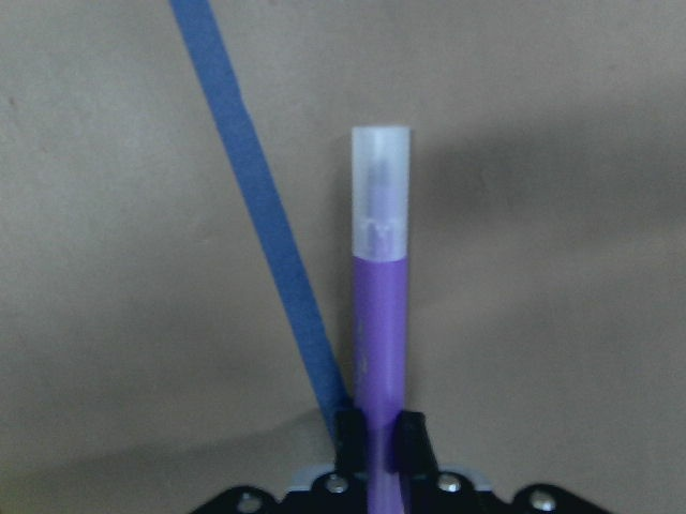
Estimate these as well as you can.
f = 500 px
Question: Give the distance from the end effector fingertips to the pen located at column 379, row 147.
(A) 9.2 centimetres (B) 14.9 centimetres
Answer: A

